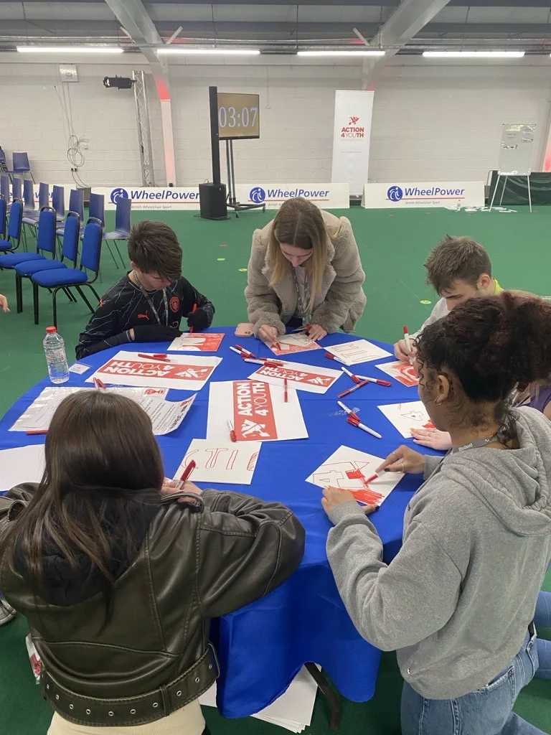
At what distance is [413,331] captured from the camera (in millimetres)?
3947

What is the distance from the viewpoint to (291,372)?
1813 mm

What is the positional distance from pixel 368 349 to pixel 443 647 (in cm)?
133

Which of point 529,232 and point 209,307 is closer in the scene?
point 209,307

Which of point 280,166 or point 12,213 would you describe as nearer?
point 12,213

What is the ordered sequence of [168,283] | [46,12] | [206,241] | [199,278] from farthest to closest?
[46,12], [206,241], [199,278], [168,283]

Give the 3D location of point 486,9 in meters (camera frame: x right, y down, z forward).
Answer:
(3.99, -6.76, 9.09)

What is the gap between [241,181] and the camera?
10797mm

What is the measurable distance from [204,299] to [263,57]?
30.5 ft

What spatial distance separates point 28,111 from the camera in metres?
9.95

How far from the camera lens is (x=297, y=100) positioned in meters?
10.2

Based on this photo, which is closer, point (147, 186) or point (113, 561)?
point (113, 561)

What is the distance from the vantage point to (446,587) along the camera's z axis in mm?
777

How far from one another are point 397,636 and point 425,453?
60cm

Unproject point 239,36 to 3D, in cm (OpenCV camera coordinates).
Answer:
(-71, -653, 948)

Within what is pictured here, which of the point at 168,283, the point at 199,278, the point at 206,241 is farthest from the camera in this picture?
the point at 206,241

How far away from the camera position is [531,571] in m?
0.84

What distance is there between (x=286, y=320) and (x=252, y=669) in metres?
1.63

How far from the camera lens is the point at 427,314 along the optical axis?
173 inches

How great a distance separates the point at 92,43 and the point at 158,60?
1171 millimetres

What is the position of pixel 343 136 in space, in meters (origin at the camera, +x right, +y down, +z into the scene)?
(1.33, -4.54, 9.46)

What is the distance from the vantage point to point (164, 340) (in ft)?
6.96

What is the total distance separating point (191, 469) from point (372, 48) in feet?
31.7
